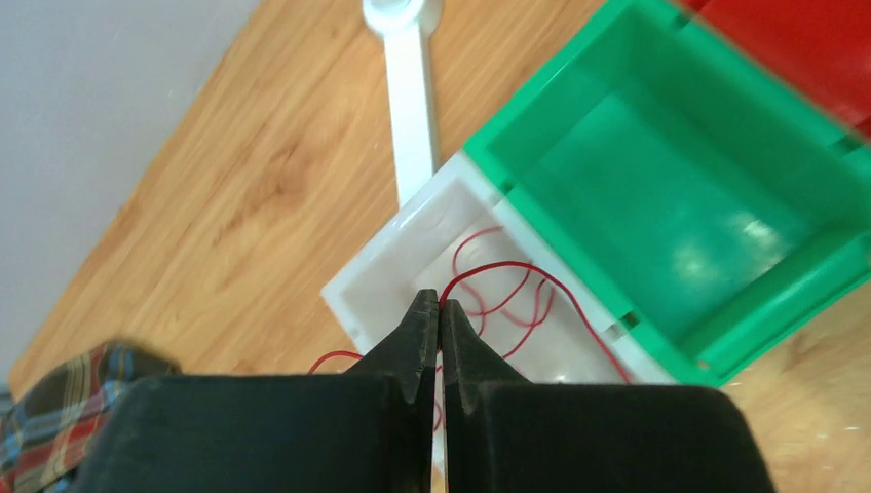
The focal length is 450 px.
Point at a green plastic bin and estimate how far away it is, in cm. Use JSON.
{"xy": [684, 179], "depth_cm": 26.9}
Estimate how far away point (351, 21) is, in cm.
37.5
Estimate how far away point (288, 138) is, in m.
0.391
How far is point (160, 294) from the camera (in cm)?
43.6
